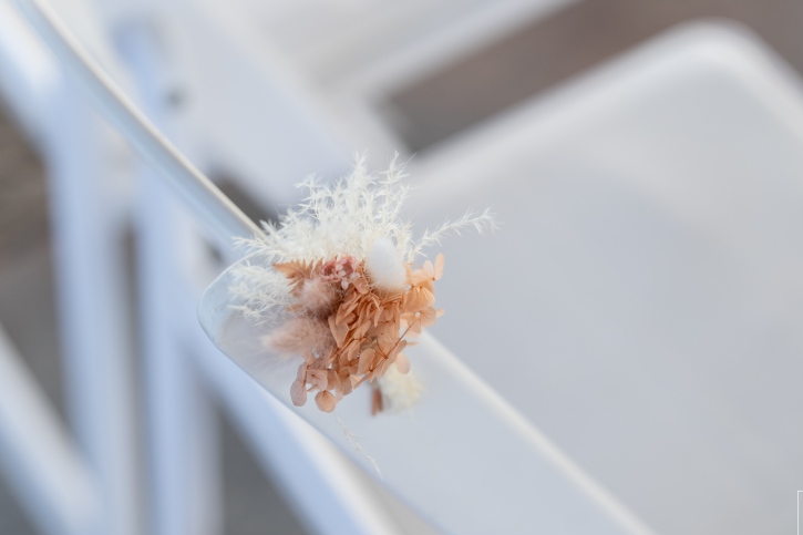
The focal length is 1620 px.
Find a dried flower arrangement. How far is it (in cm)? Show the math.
Location: (346, 288)
Opposite edges: (330, 410), (361, 160)
Span in the image = √((361 − 330)² + (410 − 160)²) = 252 px
Actual span ≈ 11.0 cm
Depth = focal length × actual span / span in the image = 1620 × 11.0 / 252 = 70.7 cm
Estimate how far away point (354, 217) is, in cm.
70.9
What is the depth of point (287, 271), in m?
0.70
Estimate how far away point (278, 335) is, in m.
0.71
